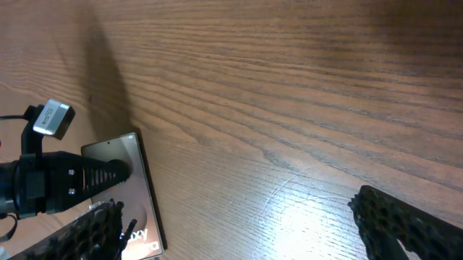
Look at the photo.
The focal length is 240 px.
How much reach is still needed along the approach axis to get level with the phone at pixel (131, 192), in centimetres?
~17.7cm
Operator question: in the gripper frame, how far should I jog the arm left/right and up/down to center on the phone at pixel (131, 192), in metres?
0.133m left and 0.137m down
